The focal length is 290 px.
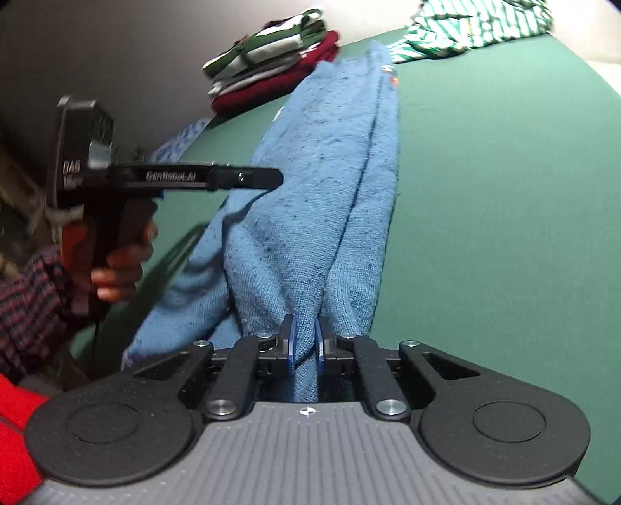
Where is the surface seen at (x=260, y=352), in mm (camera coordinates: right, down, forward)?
(-16, 33, 90)

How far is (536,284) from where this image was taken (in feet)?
0.397

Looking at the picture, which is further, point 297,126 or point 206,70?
point 206,70

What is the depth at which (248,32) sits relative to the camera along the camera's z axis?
0.569 metres

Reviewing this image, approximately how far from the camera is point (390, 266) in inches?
6.94

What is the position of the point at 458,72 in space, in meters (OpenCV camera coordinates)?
(0.186, -0.221, 0.272)

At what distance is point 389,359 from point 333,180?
0.481 feet

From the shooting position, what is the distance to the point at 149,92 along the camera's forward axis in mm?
765

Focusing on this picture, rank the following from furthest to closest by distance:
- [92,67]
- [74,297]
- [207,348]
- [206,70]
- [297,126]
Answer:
1. [92,67]
2. [206,70]
3. [297,126]
4. [74,297]
5. [207,348]

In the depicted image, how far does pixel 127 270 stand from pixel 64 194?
82mm

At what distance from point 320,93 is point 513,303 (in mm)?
336

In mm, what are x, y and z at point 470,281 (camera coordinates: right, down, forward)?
(91, 17, 144)

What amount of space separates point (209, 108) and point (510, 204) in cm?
88.8

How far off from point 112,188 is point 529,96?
14.66 inches

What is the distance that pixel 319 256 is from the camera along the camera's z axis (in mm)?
172

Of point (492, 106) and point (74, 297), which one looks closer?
point (74, 297)

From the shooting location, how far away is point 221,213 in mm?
271

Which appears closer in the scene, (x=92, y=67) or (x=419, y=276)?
(x=419, y=276)

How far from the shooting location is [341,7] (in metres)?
0.475

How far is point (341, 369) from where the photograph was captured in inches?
3.60

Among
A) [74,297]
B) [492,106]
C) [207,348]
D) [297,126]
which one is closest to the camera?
[207,348]

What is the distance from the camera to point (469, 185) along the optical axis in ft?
0.590

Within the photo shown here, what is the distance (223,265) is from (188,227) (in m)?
0.168
